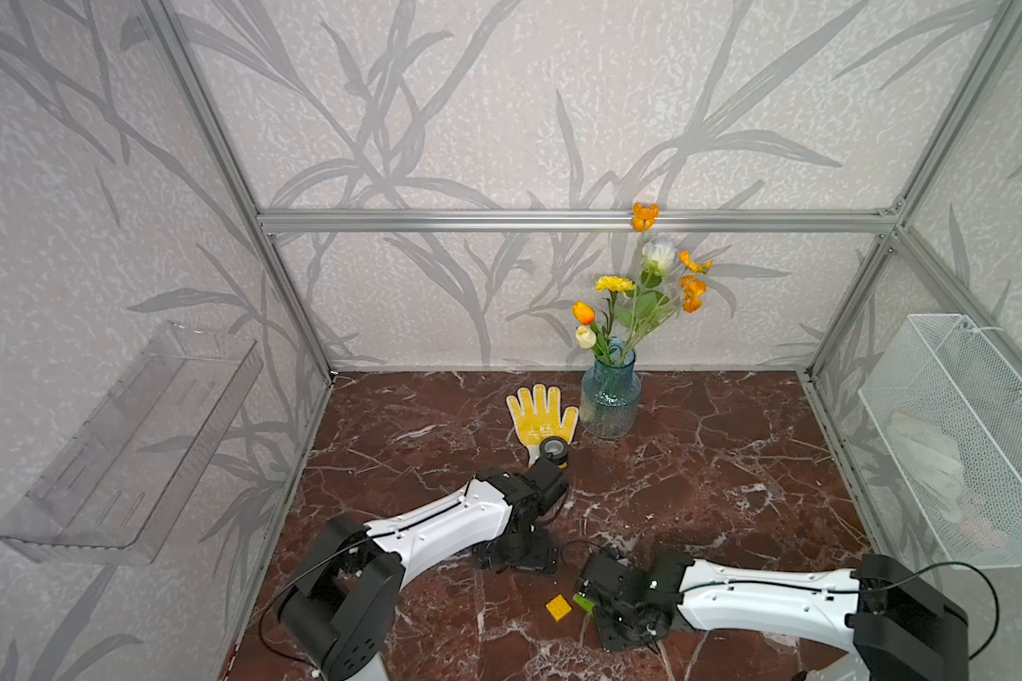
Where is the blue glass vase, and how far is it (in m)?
(609, 392), 1.040 m
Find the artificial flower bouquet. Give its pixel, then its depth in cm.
(632, 313), 96.8 cm
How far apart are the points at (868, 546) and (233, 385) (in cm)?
109.6
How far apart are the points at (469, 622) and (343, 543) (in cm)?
45.4
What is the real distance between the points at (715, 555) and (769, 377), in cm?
50.8
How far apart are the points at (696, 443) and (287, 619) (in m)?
0.846
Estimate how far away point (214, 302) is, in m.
0.879
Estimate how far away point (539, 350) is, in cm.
123.5
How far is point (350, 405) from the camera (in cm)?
117.0
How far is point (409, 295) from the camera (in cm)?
111.3
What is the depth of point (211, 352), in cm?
89.2
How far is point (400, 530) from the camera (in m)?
0.511
